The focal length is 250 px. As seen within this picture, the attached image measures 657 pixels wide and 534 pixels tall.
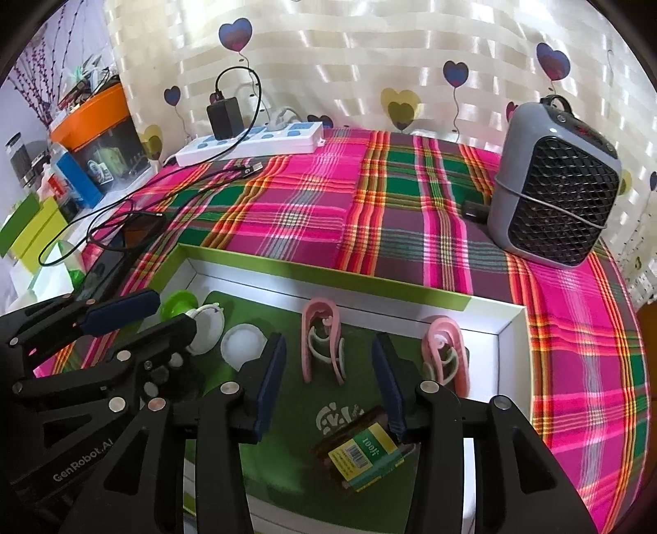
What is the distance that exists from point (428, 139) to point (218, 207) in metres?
0.326

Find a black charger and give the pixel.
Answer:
(225, 118)

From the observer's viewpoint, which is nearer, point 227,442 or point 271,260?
point 227,442

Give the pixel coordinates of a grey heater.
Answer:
[557,185]

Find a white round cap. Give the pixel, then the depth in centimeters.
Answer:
[243,345], 13.1 centimeters

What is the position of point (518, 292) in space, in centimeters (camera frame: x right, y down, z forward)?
(14.9, 1.3, 15.5)

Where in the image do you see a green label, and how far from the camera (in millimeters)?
[361,450], 83 millimeters

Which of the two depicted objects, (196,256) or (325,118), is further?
(325,118)

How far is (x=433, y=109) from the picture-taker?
307 mm

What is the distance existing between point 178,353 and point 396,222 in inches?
7.59

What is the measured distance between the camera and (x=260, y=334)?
13.5 cm

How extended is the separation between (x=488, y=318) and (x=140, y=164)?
23.62 inches

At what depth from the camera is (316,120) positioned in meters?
0.377

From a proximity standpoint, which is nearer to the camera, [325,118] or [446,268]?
[446,268]

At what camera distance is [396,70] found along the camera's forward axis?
273mm

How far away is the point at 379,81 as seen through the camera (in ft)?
0.967

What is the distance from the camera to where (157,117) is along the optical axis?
0.327m

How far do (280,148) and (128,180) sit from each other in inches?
13.57

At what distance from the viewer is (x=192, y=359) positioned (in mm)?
140

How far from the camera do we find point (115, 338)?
117 millimetres

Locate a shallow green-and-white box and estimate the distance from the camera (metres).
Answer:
[312, 275], 0.146 metres

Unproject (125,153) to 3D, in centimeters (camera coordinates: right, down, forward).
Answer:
(-39.3, -23.8, 33.2)

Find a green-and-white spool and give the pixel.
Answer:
(181, 310)
